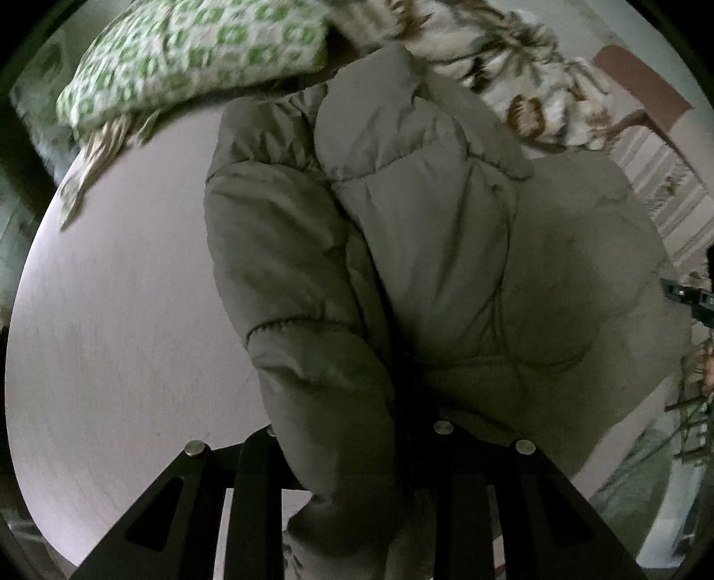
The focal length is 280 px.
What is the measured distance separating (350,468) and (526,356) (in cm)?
9.2

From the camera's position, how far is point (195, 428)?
0.586 feet

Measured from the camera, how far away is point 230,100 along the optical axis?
35.0 centimetres

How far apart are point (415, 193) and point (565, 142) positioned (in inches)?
27.38

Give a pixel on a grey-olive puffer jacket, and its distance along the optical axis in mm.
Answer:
[423,250], 106 mm

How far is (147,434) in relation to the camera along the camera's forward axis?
0.166 meters

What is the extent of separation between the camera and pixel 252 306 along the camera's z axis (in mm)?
89

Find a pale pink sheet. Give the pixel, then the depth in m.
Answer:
[125,312], 0.205 m

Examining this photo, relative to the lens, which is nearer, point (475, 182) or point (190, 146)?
point (475, 182)

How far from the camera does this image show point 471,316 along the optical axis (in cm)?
10.6

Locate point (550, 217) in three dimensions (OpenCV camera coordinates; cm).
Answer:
(10.0, -4.5, 11.0)

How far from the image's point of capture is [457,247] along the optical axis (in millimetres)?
104

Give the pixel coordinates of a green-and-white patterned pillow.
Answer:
[192,58]

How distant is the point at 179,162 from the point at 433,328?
0.394m

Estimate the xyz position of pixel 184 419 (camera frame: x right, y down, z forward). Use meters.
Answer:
(-0.140, 0.093, 0.180)

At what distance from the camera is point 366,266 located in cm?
11.3

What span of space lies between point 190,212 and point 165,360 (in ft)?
0.560

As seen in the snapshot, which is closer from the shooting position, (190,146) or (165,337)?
(165,337)

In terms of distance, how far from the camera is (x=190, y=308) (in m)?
0.219

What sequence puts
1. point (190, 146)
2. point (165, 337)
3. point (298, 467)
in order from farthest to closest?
point (190, 146)
point (165, 337)
point (298, 467)
